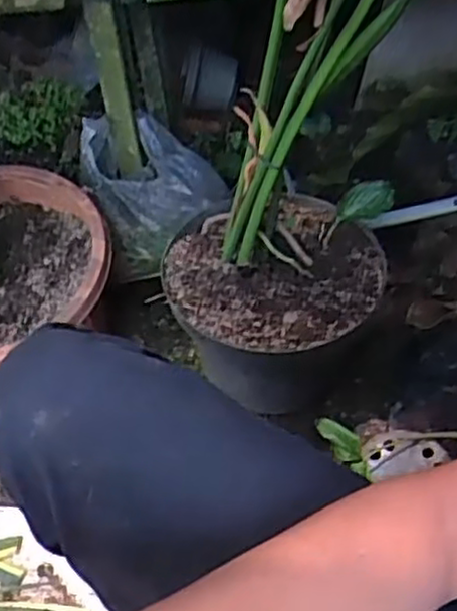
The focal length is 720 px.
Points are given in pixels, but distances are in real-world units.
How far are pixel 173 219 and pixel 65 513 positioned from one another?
0.675 metres

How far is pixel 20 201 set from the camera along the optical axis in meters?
0.965

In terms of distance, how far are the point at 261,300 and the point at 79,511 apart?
19.83 inches

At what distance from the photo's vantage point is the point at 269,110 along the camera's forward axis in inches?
31.44

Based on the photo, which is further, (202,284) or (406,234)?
(406,234)

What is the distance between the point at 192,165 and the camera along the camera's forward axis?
1.125 meters

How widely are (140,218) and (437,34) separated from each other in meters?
0.619

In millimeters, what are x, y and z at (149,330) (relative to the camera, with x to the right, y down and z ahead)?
(-121, 38, 1099)

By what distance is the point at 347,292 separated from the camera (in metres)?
0.887

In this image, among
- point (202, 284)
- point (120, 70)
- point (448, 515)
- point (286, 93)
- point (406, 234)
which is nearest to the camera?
point (448, 515)

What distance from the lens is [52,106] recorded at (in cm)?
145.6

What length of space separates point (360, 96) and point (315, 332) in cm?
61.8

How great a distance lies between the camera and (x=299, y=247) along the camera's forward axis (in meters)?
0.948

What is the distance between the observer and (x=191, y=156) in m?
1.129

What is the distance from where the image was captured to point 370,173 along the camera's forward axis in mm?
1264

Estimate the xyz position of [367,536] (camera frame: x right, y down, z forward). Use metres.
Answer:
(0.076, 0.126, 0.386)

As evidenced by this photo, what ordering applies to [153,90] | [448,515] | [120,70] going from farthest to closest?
[153,90] > [120,70] > [448,515]

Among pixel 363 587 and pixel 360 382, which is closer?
pixel 363 587

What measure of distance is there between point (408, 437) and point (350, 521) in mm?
432

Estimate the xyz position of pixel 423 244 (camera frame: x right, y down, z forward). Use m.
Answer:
(0.320, -0.099, 1.194)

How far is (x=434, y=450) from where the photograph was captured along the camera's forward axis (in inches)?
31.43

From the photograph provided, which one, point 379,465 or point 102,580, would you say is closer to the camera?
point 102,580

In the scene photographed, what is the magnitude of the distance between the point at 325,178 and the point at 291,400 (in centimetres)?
53.7
